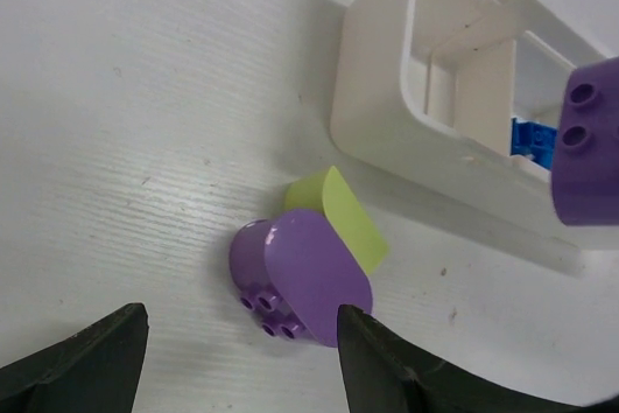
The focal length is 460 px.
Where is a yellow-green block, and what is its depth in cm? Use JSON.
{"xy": [324, 193], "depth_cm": 19.0}
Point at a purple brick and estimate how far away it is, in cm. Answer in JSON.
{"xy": [593, 170], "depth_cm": 14.9}
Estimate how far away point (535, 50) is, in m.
0.258
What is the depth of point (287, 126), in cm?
22.1
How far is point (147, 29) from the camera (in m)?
0.191
